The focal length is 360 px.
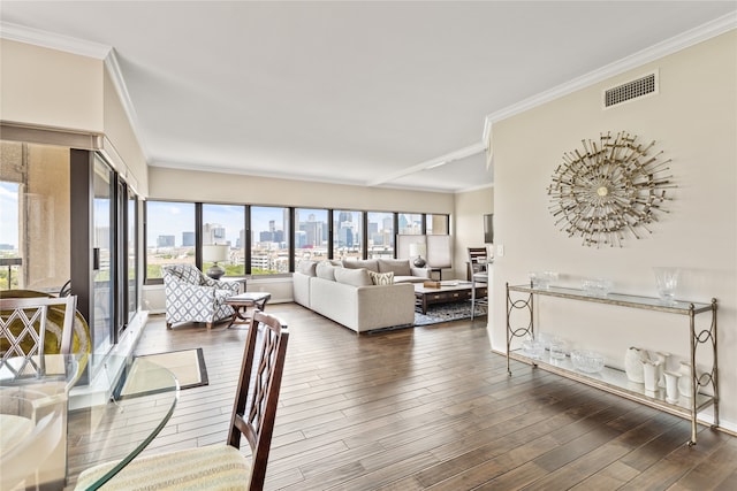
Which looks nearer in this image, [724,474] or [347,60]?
[724,474]

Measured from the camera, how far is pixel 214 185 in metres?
6.61

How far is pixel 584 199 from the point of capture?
3.08 m

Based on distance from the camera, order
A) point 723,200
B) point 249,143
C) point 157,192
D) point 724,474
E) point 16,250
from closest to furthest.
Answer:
point 724,474, point 723,200, point 16,250, point 249,143, point 157,192

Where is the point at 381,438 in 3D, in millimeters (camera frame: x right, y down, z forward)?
(84, 1221, 2256)

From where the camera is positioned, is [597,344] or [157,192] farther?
[157,192]

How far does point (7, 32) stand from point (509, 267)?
174 inches

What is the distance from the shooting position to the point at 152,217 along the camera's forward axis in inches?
249

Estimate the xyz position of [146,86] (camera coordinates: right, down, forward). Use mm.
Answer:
(-1984, -1422, 3197)

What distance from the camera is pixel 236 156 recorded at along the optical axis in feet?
18.8

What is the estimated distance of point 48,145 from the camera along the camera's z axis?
2502mm

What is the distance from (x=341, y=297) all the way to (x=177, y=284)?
2370 millimetres

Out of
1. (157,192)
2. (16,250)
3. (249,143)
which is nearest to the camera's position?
(16,250)

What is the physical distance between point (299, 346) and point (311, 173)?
3850 millimetres

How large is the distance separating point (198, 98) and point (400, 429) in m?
3.41

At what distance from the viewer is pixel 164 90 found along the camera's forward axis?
129 inches

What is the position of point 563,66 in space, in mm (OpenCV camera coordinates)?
(1563, -1439, 2861)

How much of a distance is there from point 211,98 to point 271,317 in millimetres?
2927

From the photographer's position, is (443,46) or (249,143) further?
(249,143)

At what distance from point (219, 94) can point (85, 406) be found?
2.85 m

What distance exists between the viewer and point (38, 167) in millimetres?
2785

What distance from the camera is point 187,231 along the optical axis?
662cm

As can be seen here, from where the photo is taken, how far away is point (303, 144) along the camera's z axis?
16.6 ft
